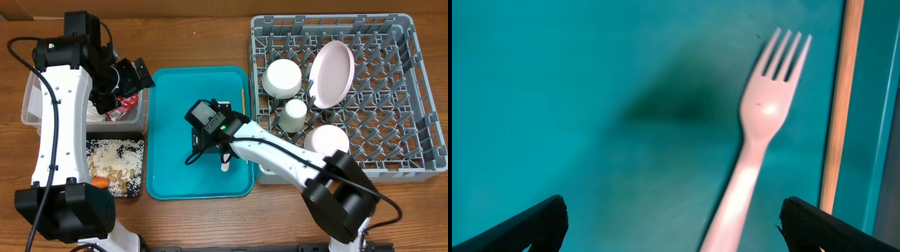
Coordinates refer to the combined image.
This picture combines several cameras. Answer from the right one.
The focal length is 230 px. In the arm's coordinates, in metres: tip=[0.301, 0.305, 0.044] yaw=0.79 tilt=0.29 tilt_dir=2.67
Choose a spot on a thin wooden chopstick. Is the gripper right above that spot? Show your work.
Thin wooden chopstick: at (840, 105)
Going straight down, the gripper lands at: (681, 168)
Error right in the image: about 0.089 m
Error up in the image: about 0.041 m
Image right, in the arm's axes = (cos(yaw), sin(yaw)) = (cos(0.79), sin(0.79)) = (0.704, 0.710)
Image up, in the arm's axes = (-sin(yaw), cos(yaw)) = (-0.710, 0.704)
Move = error right * image right + error up * image up = 0.089 * (0.704, 0.710) + 0.041 * (-0.710, 0.704) = (0.034, 0.092) m
New position = tip + move = (0.301, 0.305) + (0.034, 0.092) = (0.335, 0.397) m
Distance to move = sqrt(0.034^2 + 0.092^2) = 0.098 m
Lined up (within 0.02 m)? 0.098 >= 0.02, so no
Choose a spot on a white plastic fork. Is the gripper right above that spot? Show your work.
White plastic fork: at (760, 147)
Going straight down, the gripper lands at: (681, 168)
Error right in the image: about 0.047 m
Error up in the image: about 0.015 m
Image right, in the arm's axes = (cos(yaw), sin(yaw)) = (cos(0.79), sin(0.79)) = (0.704, 0.710)
Image up, in the arm's axes = (-sin(yaw), cos(yaw)) = (-0.710, 0.704)
Move = error right * image right + error up * image up = 0.047 * (0.704, 0.710) + 0.015 * (-0.710, 0.704) = (0.022, 0.044) m
New position = tip + move = (0.301, 0.305) + (0.022, 0.044) = (0.323, 0.349) m
Distance to move = sqrt(0.022^2 + 0.044^2) = 0.049 m
Lined up (within 0.02 m)? 0.049 >= 0.02, so no
